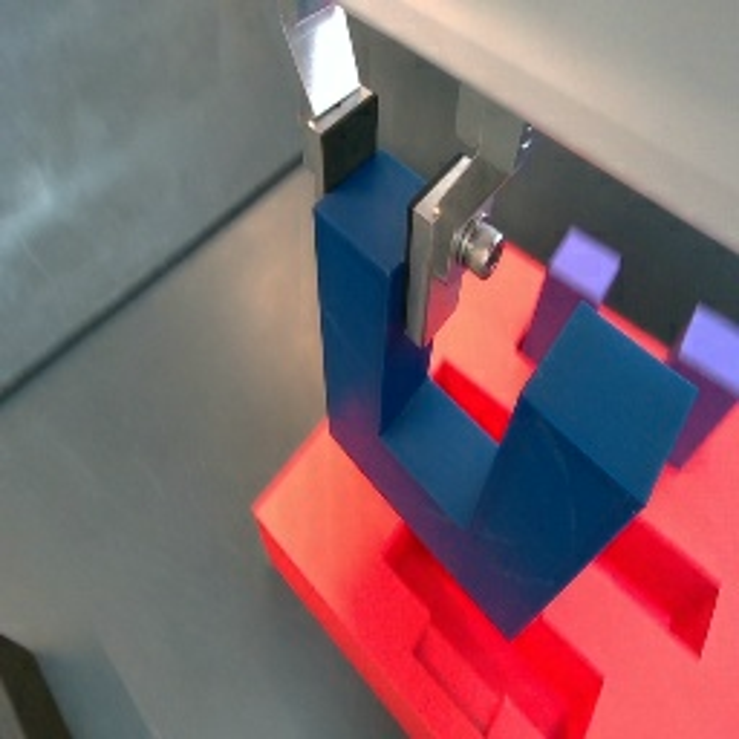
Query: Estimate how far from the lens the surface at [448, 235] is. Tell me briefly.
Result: Roughly 11.3cm.
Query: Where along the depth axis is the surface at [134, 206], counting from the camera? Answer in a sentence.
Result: The camera is 38.4cm from the surface at [134, 206].
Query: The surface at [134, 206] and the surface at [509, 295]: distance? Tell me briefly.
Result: Estimated: 31.4cm.
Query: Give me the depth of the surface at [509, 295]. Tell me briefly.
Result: 31.3cm or so.
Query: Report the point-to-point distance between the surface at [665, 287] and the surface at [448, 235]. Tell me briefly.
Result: 31.3cm
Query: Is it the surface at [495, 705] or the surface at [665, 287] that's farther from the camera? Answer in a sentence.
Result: The farther one is the surface at [665, 287].
